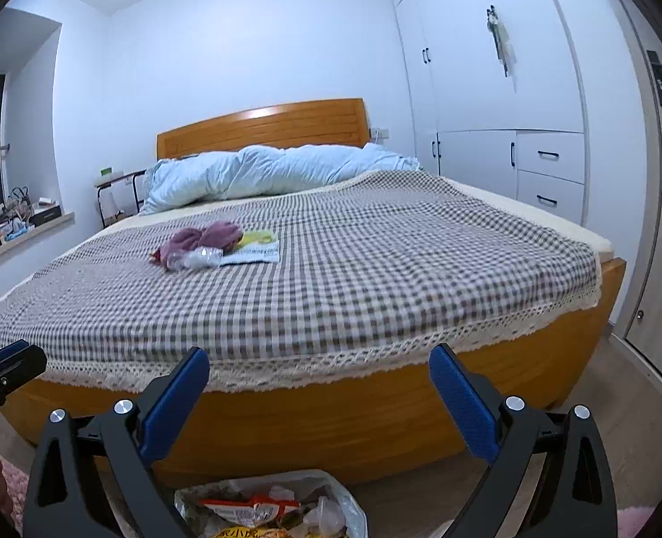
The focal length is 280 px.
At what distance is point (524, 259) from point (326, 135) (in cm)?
203.5

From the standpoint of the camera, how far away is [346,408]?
0.927 ft

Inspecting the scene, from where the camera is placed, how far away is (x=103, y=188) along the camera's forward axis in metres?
1.592

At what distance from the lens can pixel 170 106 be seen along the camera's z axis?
5.782ft

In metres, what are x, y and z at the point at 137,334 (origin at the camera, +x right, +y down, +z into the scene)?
(-0.211, 0.073, 0.241)

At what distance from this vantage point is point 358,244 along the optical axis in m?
0.434

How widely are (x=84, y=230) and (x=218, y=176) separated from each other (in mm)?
1413

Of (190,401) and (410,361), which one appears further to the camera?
(410,361)

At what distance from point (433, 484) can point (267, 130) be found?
7.542 feet

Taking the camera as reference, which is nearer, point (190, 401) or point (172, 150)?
point (190, 401)

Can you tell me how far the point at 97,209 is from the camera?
1.616m

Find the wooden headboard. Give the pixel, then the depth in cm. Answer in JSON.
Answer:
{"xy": [264, 125], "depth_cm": 193.0}

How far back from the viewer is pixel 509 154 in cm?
109.9

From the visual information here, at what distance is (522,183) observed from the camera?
3.484 ft

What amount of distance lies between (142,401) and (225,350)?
0.603 ft

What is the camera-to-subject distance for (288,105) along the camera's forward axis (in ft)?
6.247

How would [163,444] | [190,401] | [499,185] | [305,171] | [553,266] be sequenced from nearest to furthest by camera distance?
[163,444] < [190,401] < [553,266] < [305,171] < [499,185]

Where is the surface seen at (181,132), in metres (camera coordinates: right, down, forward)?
(-1.235, -1.141, 1.835)
